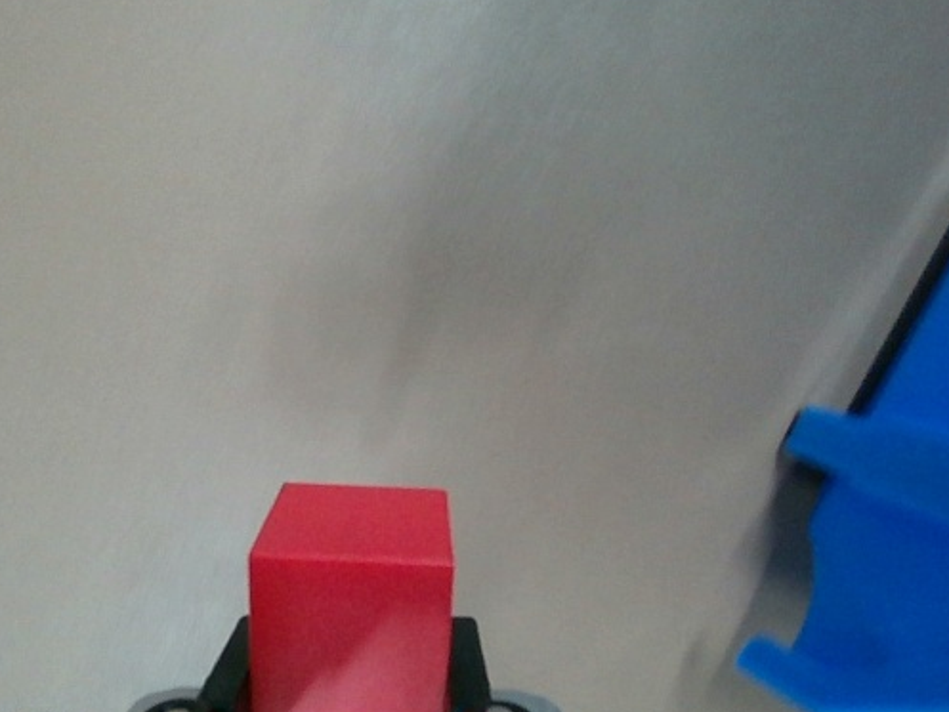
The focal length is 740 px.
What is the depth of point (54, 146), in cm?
25.5
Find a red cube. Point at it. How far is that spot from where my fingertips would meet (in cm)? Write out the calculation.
Where the fingertips would meet: pixel (356, 690), depth ≈ 16.4 cm
Red cube: pixel (348, 560), depth ≈ 12.6 cm
Ahead = object depth - fingertip depth = 12.6 - 16.4 = -3.8 cm
Right of the fingertips ≈ 0.1 cm
Down from the fingertips ≈ -3.7 cm
Total distance = sqrt(ahead^2 + right^2 + down^2) = sqrt((-3.8)^2 + 0.1^2 + (-3.7)^2) = 5.3 cm
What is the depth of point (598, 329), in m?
0.265
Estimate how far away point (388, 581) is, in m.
0.127
